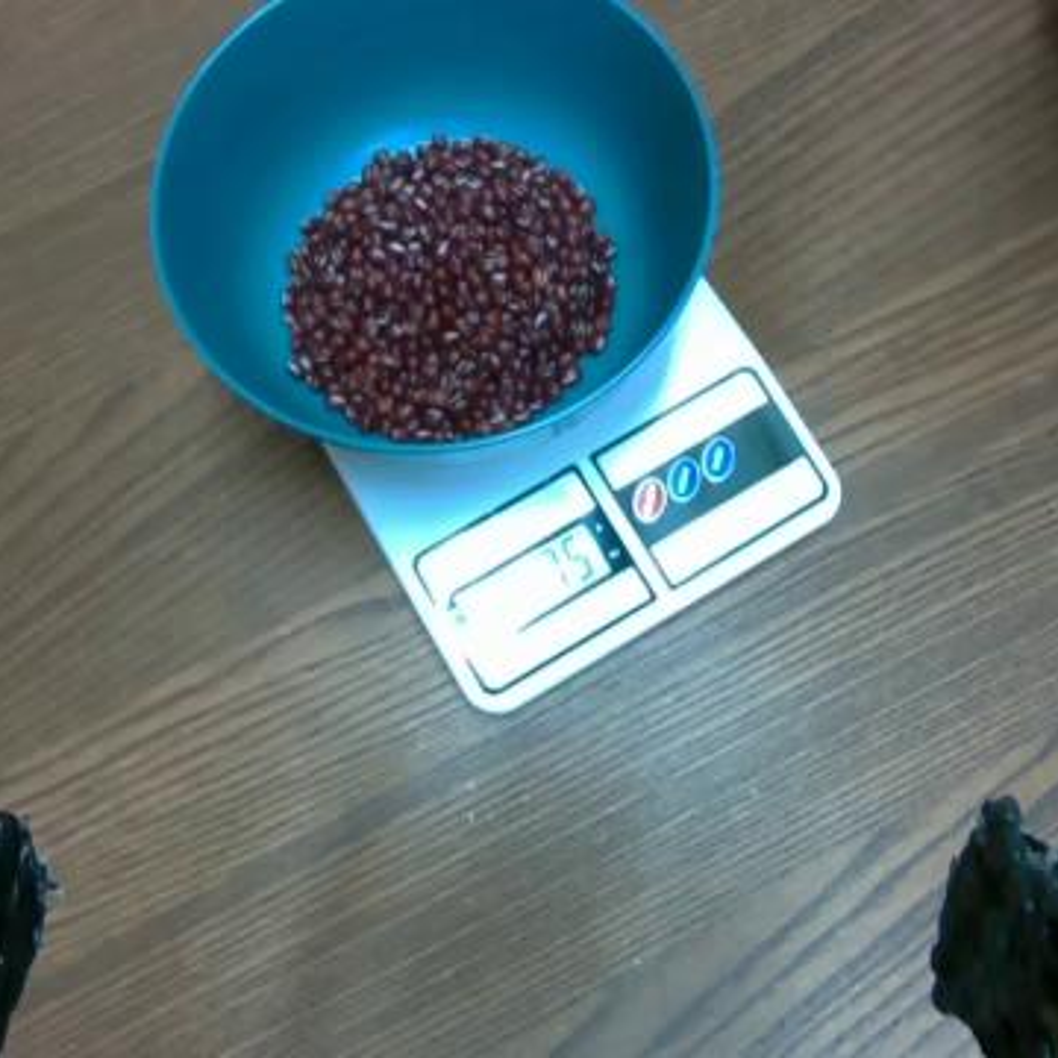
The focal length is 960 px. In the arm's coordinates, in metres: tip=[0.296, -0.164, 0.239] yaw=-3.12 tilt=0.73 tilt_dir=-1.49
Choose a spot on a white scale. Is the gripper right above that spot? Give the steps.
White scale: pixel (565, 533)
Where the gripper would land: (537, 823)
Offset right in the picture: about 0.010 m
Offset up in the picture: about 0.099 m
Picture right, in the arm's axes = (cos(yaw), sin(yaw)) = (cos(-3.12), sin(-3.12)) = (-1.000, -0.022)
Picture up, in the arm's axes = (-sin(yaw), cos(yaw)) = (0.022, -1.000)
Move = offset right * picture right + offset up * picture up = 0.010 * (-1.000, -0.022) + 0.099 * (0.022, -1.000) = (-0.008, -0.099) m
Target = tip + move = (0.296, -0.164) + (-0.008, -0.099) = (0.288, -0.263) m
Length of the move = sqrt((-0.008)^2 + (-0.099)^2) = 0.099 m
Lined up (within 0.02 m)? 0.099 >= 0.02, so no
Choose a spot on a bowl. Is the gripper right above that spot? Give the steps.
Bowl: pixel (342, 77)
Where the gripper would land: (537, 823)
Offset right in the picture: about -0.066 m
Offset up in the picture: about 0.246 m
Picture right, in the arm's axes = (cos(yaw), sin(yaw)) = (cos(-3.12), sin(-3.12)) = (-1.000, -0.022)
Picture up, in the arm's axes = (-sin(yaw), cos(yaw)) = (0.022, -1.000)
Move = offset right * picture right + offset up * picture up = -0.066 * (-1.000, -0.022) + 0.246 * (0.022, -1.000) = (0.071, -0.245) m
Target = tip + move = (0.296, -0.164) + (0.071, -0.245) = (0.367, -0.409) m
Length of the move = sqrt(0.071^2 + (-0.245)^2) = 0.255 m
Lined up (within 0.02 m)? 0.255 >= 0.02, so no
